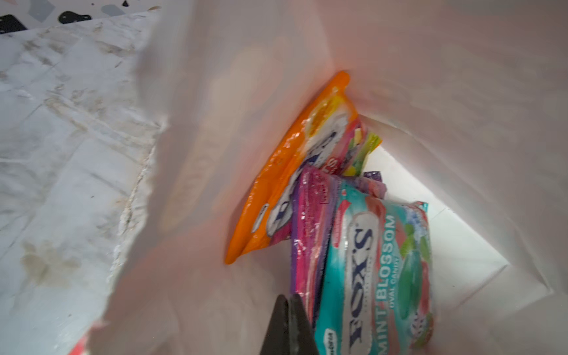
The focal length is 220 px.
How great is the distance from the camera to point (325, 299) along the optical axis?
5.70 inches

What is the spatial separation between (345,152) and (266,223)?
0.085 metres

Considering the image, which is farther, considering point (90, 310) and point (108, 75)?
point (108, 75)

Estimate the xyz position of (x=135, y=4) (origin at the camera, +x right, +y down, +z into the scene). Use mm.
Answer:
(-308, -337, 469)

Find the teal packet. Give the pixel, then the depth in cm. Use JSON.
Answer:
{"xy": [374, 281], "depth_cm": 15.7}

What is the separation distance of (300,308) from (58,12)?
0.618 meters

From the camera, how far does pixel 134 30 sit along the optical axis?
39.4cm

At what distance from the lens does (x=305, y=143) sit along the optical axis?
0.138 metres

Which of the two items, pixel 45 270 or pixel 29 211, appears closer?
pixel 45 270

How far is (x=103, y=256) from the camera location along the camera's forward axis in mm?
218

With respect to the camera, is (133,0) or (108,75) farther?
(133,0)

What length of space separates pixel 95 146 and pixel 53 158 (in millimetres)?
41

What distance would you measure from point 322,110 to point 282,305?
0.099 metres

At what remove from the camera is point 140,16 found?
0.416 meters

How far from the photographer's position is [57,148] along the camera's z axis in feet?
0.871

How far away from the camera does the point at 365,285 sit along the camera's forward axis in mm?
153

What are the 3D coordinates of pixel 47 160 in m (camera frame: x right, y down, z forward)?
(-0.269, -0.019, 0.257)

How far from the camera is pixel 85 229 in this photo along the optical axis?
228 mm

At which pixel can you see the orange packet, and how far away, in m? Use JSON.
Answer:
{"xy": [295, 175], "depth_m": 0.149}

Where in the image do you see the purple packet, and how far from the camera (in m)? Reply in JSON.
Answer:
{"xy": [311, 223], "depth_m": 0.149}
